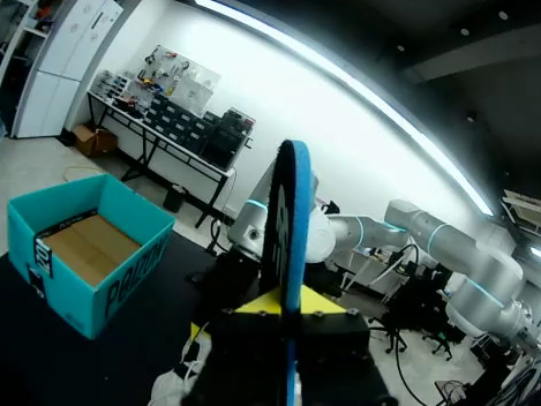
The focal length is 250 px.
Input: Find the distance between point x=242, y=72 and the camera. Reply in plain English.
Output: Its depth is about 293 centimeters.
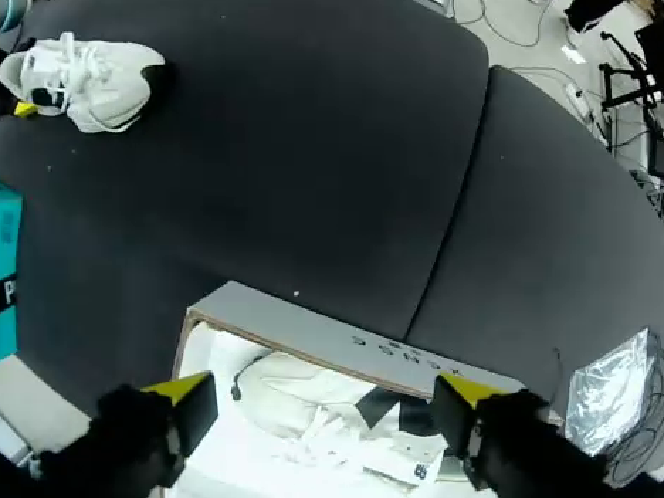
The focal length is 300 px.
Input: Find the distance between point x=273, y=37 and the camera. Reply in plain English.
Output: Its depth is about 27 centimeters.
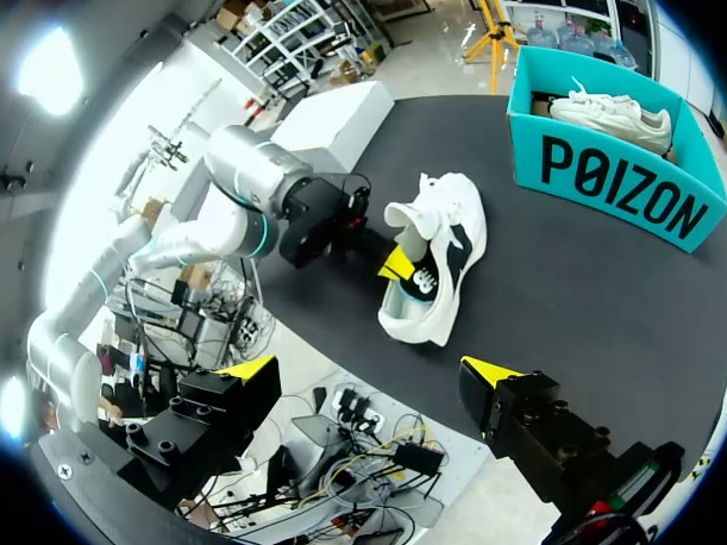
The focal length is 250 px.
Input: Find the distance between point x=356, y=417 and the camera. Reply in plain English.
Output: Its depth is about 98 centimeters.
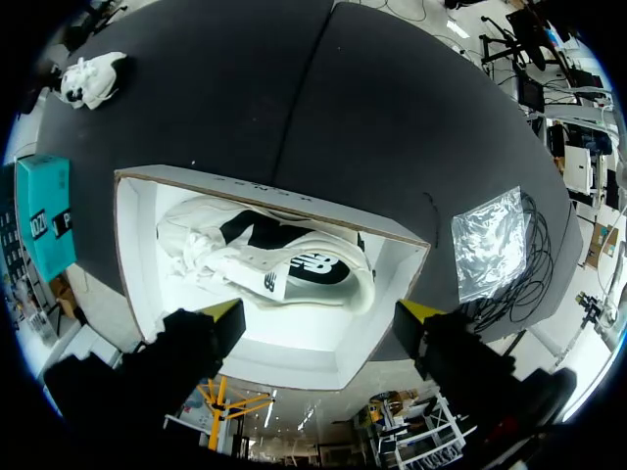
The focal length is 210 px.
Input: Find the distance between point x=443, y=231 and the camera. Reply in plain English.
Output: Its depth is about 31 centimeters.
